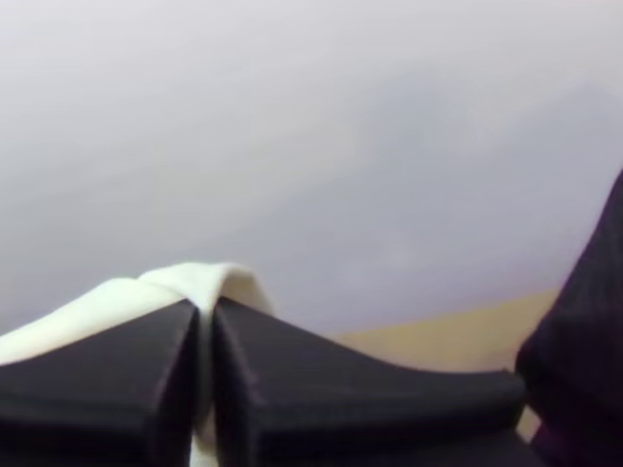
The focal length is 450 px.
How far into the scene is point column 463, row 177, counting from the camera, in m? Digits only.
0.366

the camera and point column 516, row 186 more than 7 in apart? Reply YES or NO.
YES.

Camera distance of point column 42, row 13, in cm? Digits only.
27.2

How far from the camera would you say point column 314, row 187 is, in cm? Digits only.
37.5

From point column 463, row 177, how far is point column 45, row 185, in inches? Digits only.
15.2

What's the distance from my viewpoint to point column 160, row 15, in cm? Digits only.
28.2

